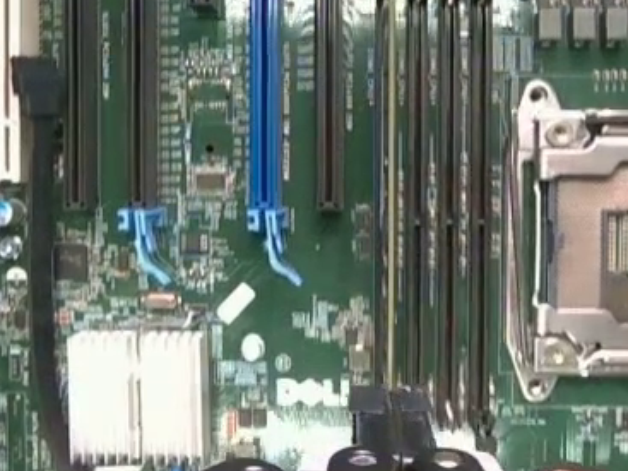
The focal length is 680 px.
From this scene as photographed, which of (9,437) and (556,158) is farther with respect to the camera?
(9,437)

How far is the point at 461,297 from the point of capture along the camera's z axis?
22.0 centimetres

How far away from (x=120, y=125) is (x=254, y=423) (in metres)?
0.11

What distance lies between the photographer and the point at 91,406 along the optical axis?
0.23m

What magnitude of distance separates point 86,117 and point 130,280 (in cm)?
5.6

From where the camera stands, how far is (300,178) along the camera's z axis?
0.22 metres

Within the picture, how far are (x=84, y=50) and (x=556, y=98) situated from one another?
0.509ft

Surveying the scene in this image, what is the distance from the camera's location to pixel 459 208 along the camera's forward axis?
21.8cm

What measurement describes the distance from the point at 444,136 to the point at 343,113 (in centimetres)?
3.3

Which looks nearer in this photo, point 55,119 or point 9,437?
point 55,119

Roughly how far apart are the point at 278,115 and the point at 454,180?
0.06 m

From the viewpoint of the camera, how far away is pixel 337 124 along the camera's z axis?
8.57 inches

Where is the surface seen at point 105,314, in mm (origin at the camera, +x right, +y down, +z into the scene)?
(-70, 26, 232)

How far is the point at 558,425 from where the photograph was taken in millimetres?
222

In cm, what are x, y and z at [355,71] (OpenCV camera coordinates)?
(1.4, -5.4, 21.9)

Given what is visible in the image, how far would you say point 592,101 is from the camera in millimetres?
213

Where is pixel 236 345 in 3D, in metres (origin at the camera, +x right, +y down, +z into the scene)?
(-0.026, 0.036, 0.229)

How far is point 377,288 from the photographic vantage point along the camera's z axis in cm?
22.2

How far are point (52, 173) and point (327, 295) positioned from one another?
99 millimetres

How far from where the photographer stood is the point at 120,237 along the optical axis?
0.23 m
